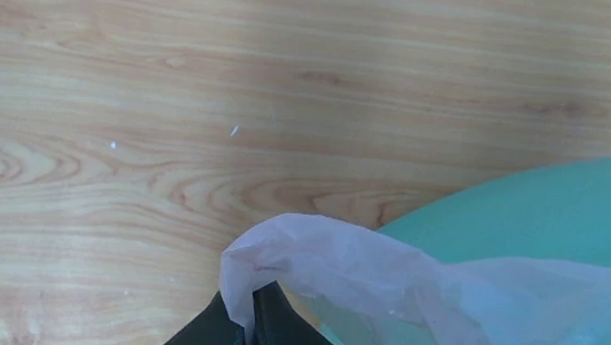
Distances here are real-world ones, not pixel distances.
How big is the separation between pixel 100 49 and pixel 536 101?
249 millimetres

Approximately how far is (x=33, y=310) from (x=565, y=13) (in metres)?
0.34

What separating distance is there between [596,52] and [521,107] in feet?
0.20

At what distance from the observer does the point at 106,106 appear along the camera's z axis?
286 millimetres

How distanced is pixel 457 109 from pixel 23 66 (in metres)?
0.24

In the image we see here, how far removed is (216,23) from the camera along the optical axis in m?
0.30

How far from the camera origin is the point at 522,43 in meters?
0.34

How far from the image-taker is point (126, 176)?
0.29 m

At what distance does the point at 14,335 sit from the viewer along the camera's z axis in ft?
0.89

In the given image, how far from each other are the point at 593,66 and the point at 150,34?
0.26 metres

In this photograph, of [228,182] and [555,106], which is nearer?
[228,182]

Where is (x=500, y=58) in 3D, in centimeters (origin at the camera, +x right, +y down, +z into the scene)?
(11.1, -6.5, 33.8)

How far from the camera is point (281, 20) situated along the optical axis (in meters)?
0.31

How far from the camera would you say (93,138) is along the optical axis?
0.931 ft

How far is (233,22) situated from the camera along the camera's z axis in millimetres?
303

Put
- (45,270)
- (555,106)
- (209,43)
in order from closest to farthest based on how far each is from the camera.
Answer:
1. (45,270)
2. (209,43)
3. (555,106)

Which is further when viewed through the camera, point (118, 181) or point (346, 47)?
point (346, 47)

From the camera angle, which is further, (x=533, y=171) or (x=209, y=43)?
(x=533, y=171)

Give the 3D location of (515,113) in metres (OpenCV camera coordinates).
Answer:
(0.121, -0.034, 0.339)

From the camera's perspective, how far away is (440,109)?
329 mm

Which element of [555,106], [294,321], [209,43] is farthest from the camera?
[555,106]

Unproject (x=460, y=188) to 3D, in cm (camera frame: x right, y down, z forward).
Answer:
(8.8, 0.9, 33.0)

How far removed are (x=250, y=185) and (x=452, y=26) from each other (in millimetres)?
148
